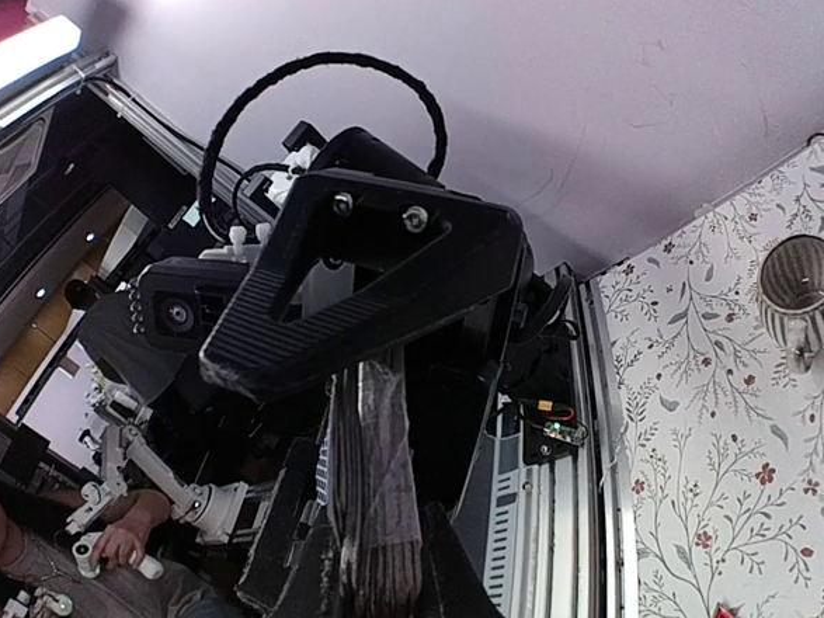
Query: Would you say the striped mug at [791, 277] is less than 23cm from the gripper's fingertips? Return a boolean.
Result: False
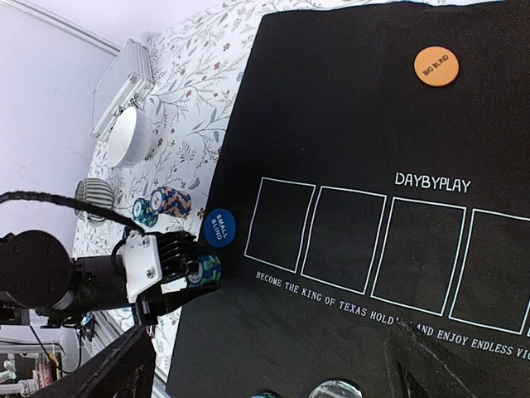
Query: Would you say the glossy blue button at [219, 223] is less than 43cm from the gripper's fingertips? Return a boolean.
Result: True
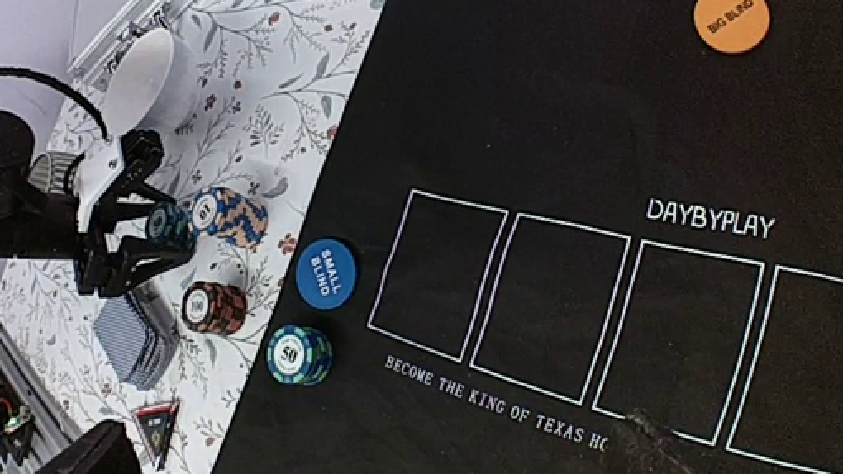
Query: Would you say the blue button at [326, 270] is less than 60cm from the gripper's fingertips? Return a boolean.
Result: True
